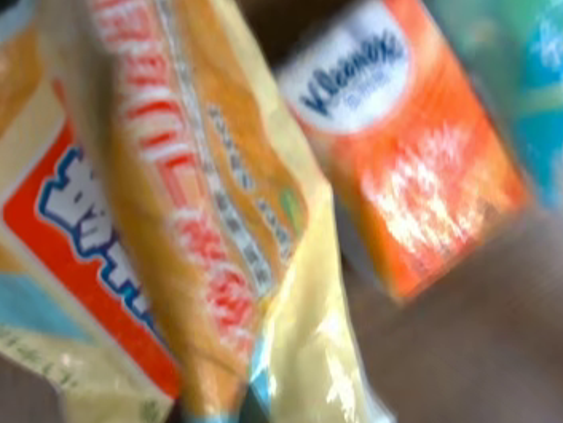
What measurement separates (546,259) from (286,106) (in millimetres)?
123

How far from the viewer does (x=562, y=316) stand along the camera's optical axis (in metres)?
0.206

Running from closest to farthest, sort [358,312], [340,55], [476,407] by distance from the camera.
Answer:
[340,55], [358,312], [476,407]

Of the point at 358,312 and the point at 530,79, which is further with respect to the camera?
the point at 358,312

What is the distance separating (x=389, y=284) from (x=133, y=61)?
0.092m

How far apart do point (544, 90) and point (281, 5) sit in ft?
0.254

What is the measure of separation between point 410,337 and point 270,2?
0.124 metres

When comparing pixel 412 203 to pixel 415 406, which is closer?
pixel 412 203

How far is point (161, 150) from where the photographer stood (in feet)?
0.365

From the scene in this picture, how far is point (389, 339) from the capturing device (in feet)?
0.625

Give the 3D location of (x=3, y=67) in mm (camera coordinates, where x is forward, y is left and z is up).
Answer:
(132, 74, 39)

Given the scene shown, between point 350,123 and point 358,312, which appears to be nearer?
point 350,123

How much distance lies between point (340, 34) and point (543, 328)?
14.0 cm

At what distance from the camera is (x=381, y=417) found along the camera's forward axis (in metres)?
0.196

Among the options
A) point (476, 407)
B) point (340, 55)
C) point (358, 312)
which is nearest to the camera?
point (340, 55)

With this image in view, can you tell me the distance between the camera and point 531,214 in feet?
0.635

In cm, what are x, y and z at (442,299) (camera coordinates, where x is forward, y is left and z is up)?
(19.2, -5.7, -3.2)

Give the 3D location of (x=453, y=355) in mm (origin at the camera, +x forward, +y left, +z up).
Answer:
(198, -63, -53)

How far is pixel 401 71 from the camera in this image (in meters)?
0.138

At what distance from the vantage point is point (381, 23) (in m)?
0.136

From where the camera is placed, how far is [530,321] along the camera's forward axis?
0.203 meters

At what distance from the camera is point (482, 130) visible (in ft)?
0.489
